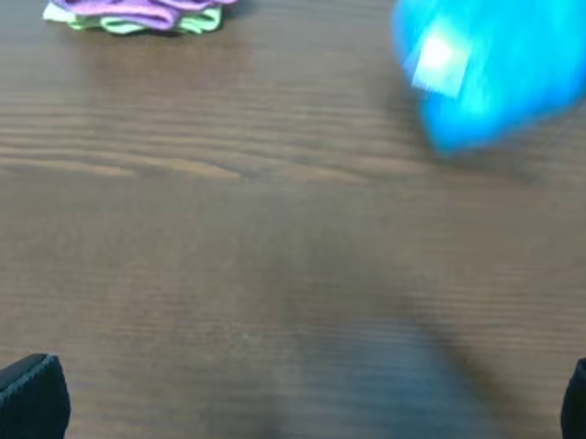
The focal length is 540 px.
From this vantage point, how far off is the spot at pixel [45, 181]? ~0.318 metres
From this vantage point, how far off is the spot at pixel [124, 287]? ~0.268 metres
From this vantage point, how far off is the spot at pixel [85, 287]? ~0.269 metres
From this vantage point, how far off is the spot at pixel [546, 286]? ~0.268 metres
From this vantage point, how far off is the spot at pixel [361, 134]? ~0.346 metres
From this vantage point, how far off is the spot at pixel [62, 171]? ~0.323 metres
